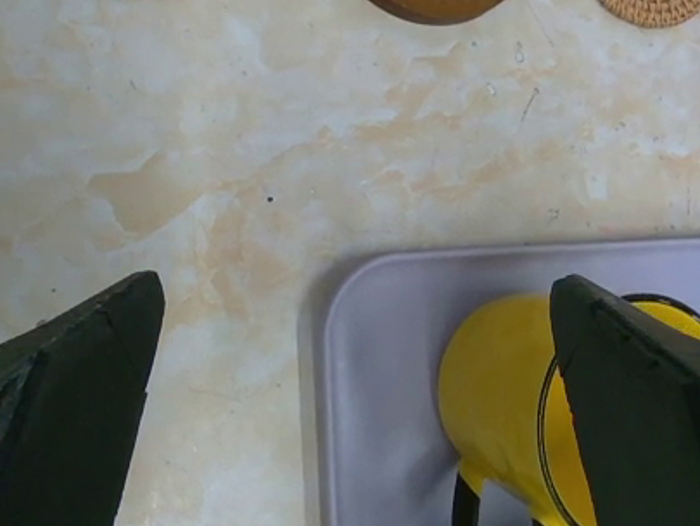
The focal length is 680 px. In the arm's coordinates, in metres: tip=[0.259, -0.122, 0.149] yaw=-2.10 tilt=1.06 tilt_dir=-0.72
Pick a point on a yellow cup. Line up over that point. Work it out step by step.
Yellow cup: pixel (500, 395)
Where the gripper would land: (254, 302)
Error right in the image ≈ 0.081 m
Error up in the image ≈ -0.034 m
Image right, in the arm's axes = (cos(yaw), sin(yaw)) = (cos(-2.10), sin(-2.10)) = (-0.505, -0.863)
Image up, in the arm's axes = (-sin(yaw), cos(yaw)) = (0.863, -0.505)
Move = error right × image right + error up × image up = 0.081 × (-0.505, -0.863) + (-0.034) × (0.863, -0.505) = (-0.070, -0.053) m
Target = tip + move = (0.259, -0.122) + (-0.070, -0.053) = (0.189, -0.175) m
Length of the move = √((-0.070)² + (-0.053)²) = 0.088 m
Lined up before moving (within 0.02 m)? 0.088 ≥ 0.02, so no
